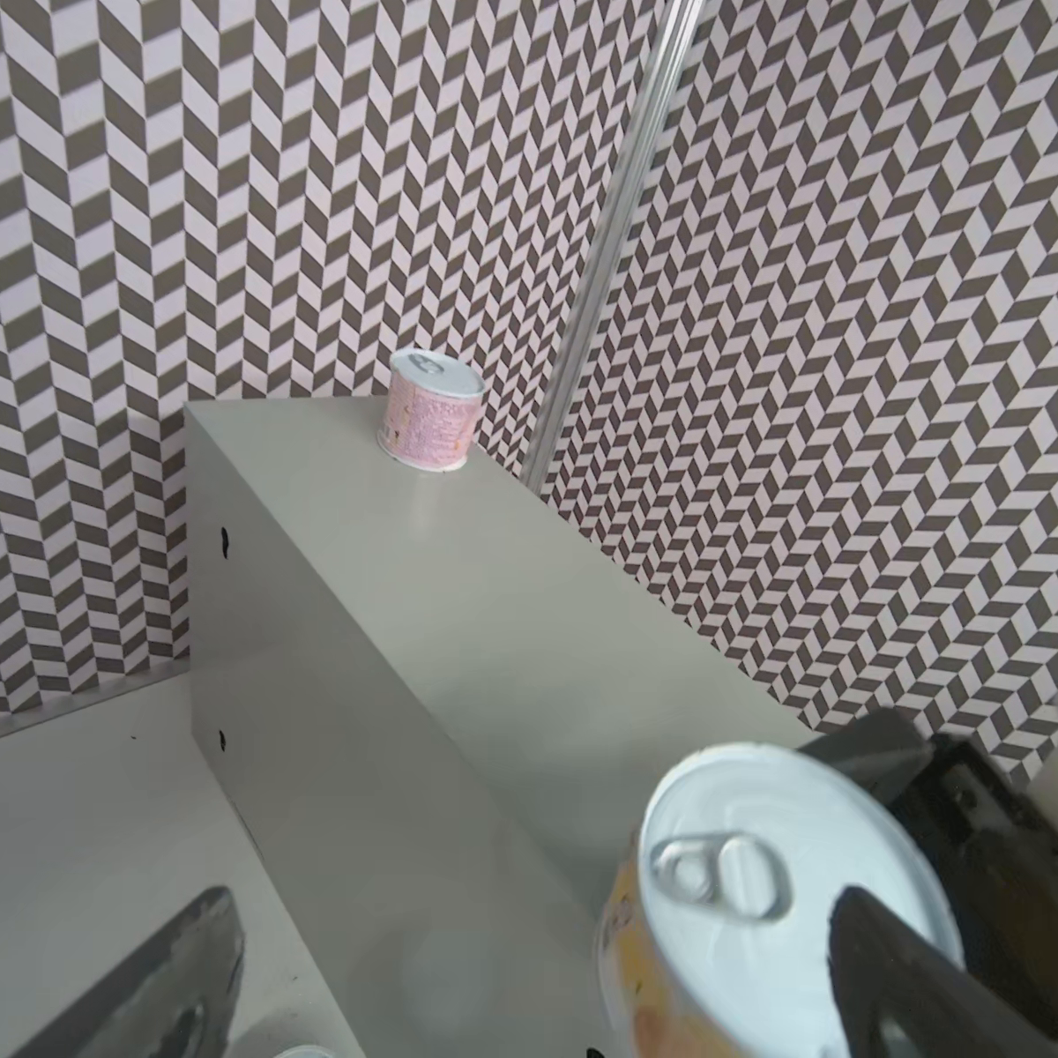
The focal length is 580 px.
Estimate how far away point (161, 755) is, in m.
0.59
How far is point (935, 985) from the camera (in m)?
0.07
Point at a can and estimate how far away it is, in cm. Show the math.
Location: (427, 435)
Opposite edges: (421, 468), (441, 353)
Span in the image = √((441 − 421)² + (468 − 353)²) = 117 px
Real span ≈ 9.1 cm
Distance = focal length × real span ÷ span in the image = 580 × 9.1 ÷ 117 = 45.1 cm
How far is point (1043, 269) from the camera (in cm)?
57.6
